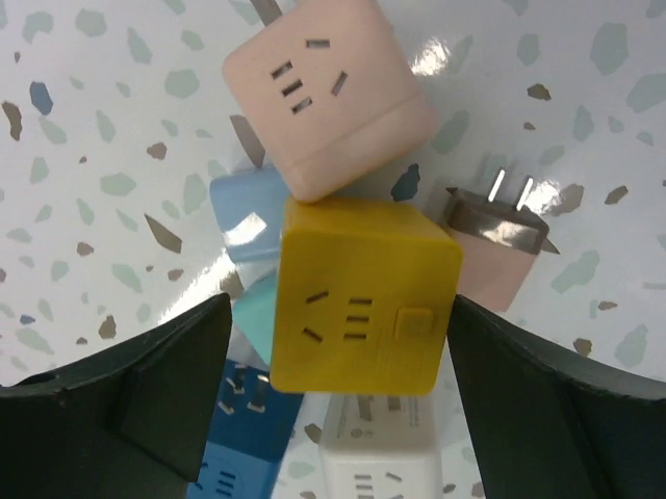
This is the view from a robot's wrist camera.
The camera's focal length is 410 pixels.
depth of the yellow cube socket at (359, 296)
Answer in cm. approximately 13.0cm
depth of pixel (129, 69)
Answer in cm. approximately 19.6cm
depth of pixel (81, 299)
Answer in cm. approximately 24.7cm
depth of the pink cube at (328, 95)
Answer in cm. approximately 13.4cm
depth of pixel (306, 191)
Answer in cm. approximately 14.7cm
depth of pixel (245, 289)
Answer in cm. approximately 22.8cm
